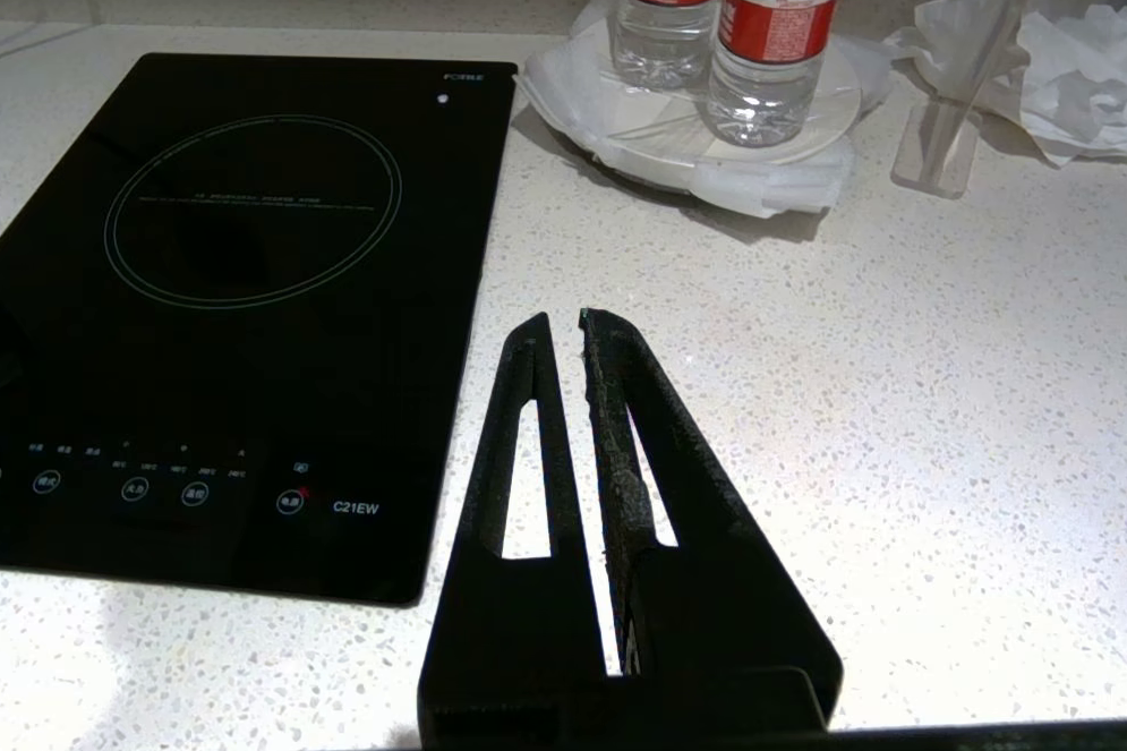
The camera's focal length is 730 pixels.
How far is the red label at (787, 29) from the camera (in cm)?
39.9
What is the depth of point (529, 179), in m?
0.489
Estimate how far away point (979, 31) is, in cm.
50.3
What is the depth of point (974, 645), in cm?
30.3
